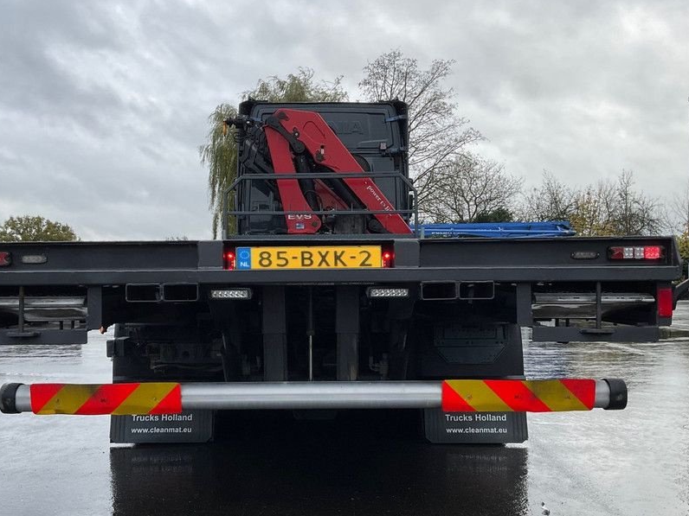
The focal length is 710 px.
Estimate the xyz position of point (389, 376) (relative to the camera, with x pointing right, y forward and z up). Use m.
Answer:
(0.31, 4.98, -0.83)

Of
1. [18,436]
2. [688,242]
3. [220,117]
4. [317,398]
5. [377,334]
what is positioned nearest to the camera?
[317,398]

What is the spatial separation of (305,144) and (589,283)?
11.0 feet

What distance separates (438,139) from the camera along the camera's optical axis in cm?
2874

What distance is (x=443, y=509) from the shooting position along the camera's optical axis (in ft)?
14.2

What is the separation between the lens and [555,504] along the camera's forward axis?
4.47 metres

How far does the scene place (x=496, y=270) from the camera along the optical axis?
152 inches

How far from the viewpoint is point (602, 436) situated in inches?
249

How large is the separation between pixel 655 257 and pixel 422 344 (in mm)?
1727

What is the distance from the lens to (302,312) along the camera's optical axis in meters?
4.66

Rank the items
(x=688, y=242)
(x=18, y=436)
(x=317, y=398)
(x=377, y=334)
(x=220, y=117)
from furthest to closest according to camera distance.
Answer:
1. (x=688, y=242)
2. (x=220, y=117)
3. (x=18, y=436)
4. (x=377, y=334)
5. (x=317, y=398)

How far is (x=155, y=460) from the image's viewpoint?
17.6ft

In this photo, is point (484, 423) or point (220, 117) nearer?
point (484, 423)

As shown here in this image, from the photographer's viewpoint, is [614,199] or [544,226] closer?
[544,226]

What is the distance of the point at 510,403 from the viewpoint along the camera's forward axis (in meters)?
3.91

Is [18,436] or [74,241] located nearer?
[74,241]

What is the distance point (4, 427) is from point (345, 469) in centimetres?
357

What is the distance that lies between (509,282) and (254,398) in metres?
1.52

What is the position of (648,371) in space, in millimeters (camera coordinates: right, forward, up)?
(4521, 10663, -1690)

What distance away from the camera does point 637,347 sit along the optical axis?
46.5 feet

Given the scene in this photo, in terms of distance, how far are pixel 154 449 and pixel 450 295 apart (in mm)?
3059

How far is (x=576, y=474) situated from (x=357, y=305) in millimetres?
2274

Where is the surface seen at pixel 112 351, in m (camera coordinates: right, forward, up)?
(-1.67, 5.03, -0.67)
